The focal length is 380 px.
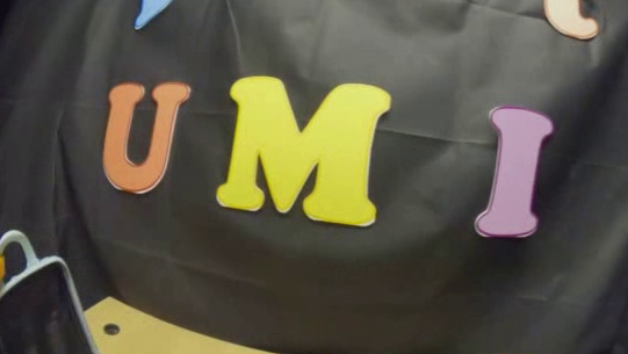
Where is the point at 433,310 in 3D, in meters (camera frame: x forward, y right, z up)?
(0.768, 0.259, -0.335)

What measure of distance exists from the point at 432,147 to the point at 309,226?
1.016 ft

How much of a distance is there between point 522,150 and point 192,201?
0.728 metres

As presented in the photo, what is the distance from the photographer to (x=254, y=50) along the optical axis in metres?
0.801

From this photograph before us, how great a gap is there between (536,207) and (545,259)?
15.6 centimetres

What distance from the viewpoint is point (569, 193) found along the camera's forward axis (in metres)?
0.768

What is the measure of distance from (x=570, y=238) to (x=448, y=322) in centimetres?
38.7

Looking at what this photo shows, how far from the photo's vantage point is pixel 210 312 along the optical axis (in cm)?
82.9

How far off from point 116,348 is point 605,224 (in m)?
1.251

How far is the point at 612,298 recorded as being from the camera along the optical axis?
29.69 inches

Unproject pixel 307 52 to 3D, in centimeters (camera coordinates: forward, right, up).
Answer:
(77.6, -2.5, 29.9)

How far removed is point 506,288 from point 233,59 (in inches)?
33.71

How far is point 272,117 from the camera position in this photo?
78.7 cm

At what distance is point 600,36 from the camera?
0.748 metres

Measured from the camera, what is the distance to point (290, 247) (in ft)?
2.548

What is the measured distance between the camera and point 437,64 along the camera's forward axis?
757 millimetres

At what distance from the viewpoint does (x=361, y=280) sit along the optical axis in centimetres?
76.8

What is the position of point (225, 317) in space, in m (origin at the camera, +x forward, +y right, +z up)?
(0.829, -0.222, -0.359)
